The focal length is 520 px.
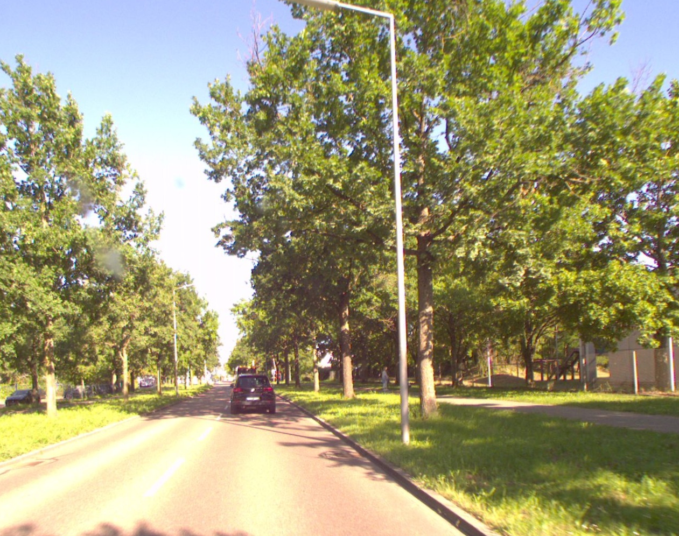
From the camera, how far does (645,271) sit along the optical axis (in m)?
24.3

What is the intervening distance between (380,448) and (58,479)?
557 cm

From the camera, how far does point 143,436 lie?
43.7 feet

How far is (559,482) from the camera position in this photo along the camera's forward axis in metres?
6.50

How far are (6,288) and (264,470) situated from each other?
536 inches

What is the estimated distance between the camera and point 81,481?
715 centimetres

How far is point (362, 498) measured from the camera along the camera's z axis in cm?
621

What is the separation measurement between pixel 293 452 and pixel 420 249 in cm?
704

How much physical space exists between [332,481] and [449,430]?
5246mm

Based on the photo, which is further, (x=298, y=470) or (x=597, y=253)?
(x=597, y=253)

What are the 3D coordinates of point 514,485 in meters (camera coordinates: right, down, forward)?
(2.02, 2.51, 6.14)

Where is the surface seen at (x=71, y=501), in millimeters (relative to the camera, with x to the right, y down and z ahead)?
(-3435, 2895, 5858)

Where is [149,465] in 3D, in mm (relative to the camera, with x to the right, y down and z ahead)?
(-3342, 3363, 8363)

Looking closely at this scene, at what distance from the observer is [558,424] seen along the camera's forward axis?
11.8 meters

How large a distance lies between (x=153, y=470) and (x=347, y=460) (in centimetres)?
344

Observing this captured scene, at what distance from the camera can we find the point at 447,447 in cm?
912

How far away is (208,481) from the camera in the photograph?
7024 millimetres

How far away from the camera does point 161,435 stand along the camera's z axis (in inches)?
520

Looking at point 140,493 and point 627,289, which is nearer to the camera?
point 140,493

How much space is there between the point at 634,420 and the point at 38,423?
1692 cm

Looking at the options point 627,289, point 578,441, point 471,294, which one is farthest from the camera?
point 471,294

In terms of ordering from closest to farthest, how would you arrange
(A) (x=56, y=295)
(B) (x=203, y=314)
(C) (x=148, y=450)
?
1. (C) (x=148, y=450)
2. (A) (x=56, y=295)
3. (B) (x=203, y=314)

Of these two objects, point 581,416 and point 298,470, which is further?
point 581,416
